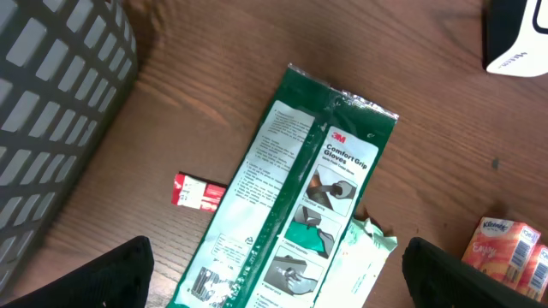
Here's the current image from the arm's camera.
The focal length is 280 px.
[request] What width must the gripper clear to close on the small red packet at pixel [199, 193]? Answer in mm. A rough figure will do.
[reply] 31
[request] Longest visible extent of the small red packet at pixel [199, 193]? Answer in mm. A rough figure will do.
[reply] 53
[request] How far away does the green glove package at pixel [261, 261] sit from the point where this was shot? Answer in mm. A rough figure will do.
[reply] 284
